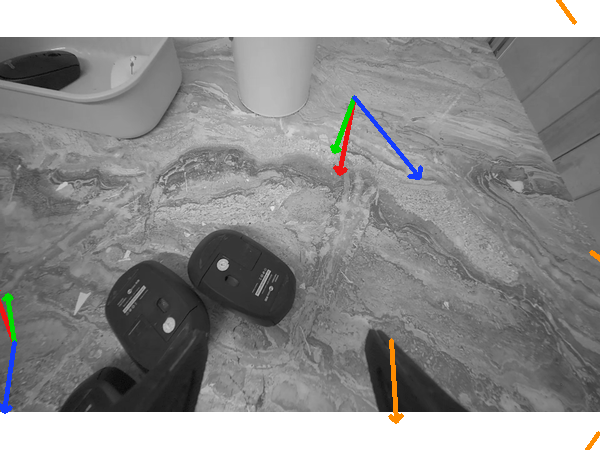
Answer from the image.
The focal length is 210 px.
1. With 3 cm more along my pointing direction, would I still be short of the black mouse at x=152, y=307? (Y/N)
Y
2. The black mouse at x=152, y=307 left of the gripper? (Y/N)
Y
